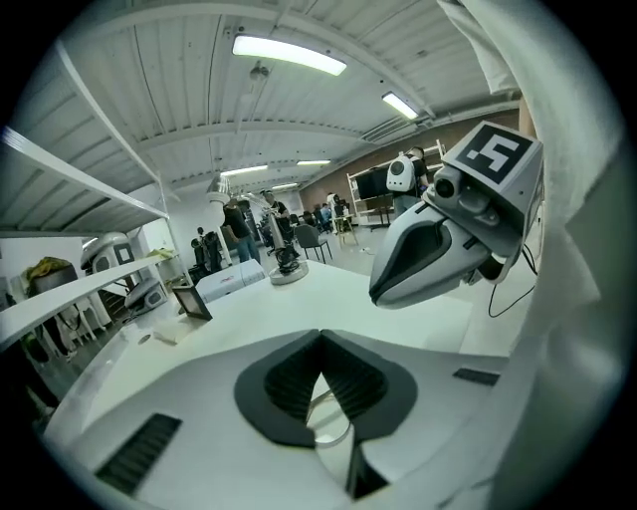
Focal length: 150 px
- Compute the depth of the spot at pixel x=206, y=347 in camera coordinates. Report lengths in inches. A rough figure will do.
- Approximately 10 inches.
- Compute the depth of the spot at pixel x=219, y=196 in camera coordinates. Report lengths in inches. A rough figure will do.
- Approximately 12 inches.
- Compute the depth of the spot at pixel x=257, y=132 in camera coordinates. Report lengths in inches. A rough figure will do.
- Approximately 97 inches.
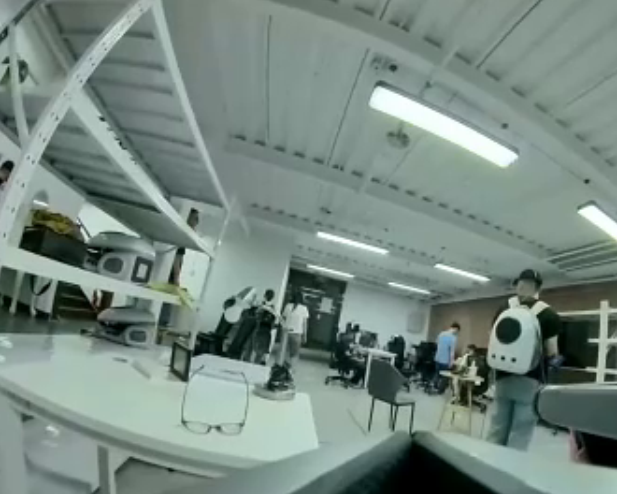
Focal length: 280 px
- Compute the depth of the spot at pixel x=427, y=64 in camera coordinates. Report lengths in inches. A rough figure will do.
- Approximately 60 inches.
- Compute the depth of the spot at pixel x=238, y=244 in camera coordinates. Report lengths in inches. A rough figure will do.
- Approximately 223 inches.
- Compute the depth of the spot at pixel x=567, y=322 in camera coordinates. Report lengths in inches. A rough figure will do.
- Approximately 121 inches.
